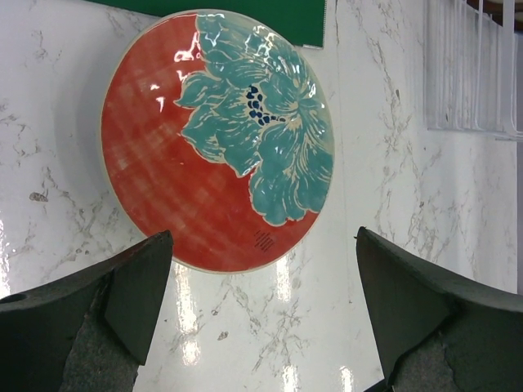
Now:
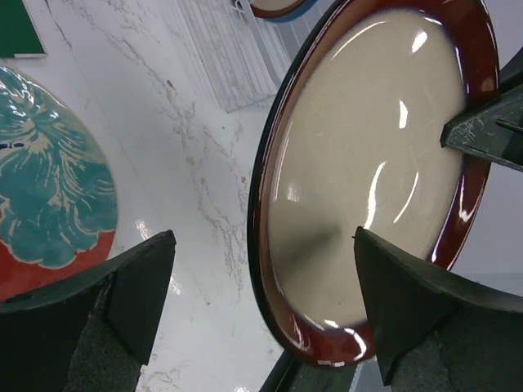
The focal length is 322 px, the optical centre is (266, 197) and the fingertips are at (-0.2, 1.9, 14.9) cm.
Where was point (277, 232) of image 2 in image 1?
out of view
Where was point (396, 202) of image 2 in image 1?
out of view
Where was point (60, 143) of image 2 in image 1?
[307, 127]
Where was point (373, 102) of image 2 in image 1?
out of view
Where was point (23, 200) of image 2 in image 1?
[270, 164]
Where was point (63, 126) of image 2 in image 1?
[315, 114]
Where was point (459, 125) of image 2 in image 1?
out of view
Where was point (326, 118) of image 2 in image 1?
out of view
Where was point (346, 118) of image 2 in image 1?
out of view
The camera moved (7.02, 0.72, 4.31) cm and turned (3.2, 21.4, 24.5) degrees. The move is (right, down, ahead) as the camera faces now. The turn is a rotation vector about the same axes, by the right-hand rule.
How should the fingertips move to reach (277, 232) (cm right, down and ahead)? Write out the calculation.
Match in image 1: out of view, so can't triangulate
Estimated depth ≈ 13.4 cm
Right of the camera = (x − centre x) × depth / focal length = (277 − 266) × 13.4 / 322 = 0.5 cm
Down from the camera = (y − centre y) × depth / focal length = (232 − 197) × 13.4 / 322 = 1.5 cm
Offset = (right, down, depth) − fingertips = (0.5, 1.5, 13.4) − (-0.2, 1.9, 14.9) = (0.7, -0.4, -1.5) cm
Would the fingertips close on that exact spot? maybe
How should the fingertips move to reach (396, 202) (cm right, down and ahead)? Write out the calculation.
Match in image 1: out of view, so can't triangulate
Estimated depth ≈ 19.2 cm
Right of the camera = (x − centre x) × depth / focal length = (396 − 266) × 19.2 / 322 = 7.8 cm
Down from the camera = (y − centre y) × depth / focal length = (202 − 197) × 19.2 / 322 = 0.3 cm
Offset = (right, down, depth) − fingertips = (7.8, 0.3, 19.2) − (-0.2, 1.9, 14.9) = (8.0, -1.6, 4.3) cm
Would the fingertips close on that exact spot? no
